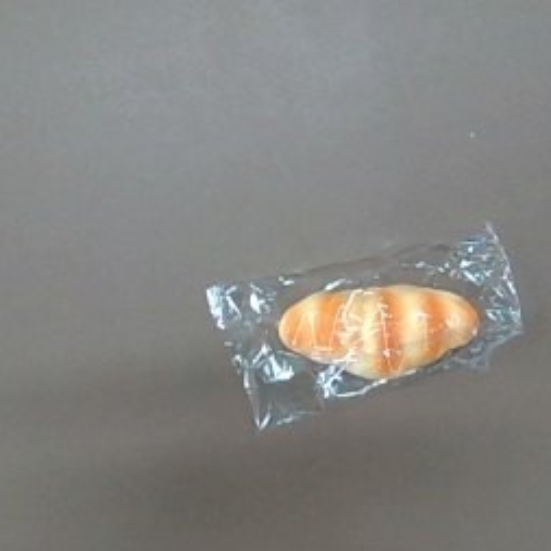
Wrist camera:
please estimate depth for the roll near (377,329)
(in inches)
Approx. 22.0 in

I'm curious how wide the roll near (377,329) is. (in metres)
Approx. 0.064 m

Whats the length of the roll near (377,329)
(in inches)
Approx. 5.2 in

